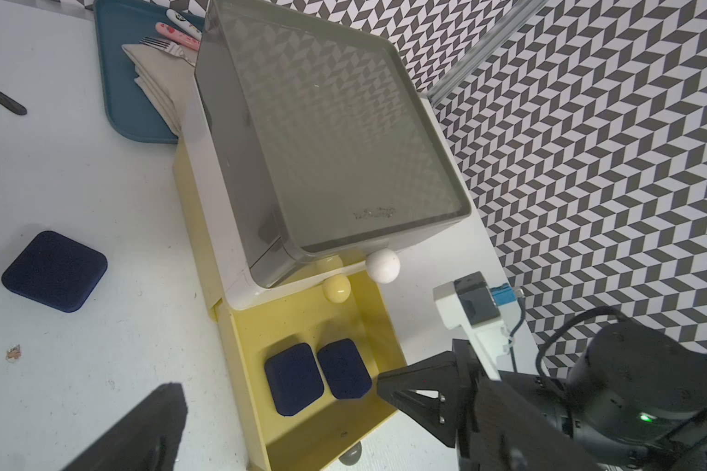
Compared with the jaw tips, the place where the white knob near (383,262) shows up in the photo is higher.
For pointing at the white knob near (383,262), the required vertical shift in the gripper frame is down.
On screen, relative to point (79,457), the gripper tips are higher.
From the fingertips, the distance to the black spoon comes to 41.3 centimetres.
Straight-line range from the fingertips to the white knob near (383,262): 17.5 centimetres.
